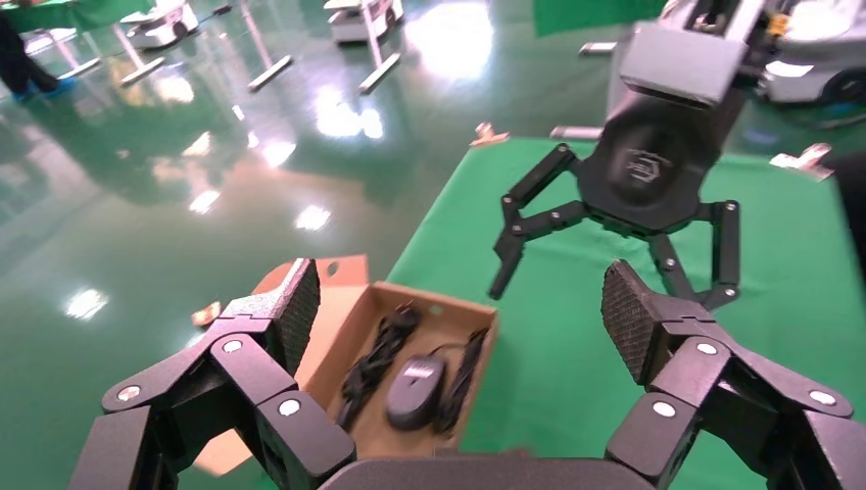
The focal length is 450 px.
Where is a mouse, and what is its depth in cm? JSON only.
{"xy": [414, 391], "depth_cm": 50.0}
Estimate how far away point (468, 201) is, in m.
0.77
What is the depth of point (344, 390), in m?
0.53
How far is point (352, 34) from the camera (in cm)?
370.4
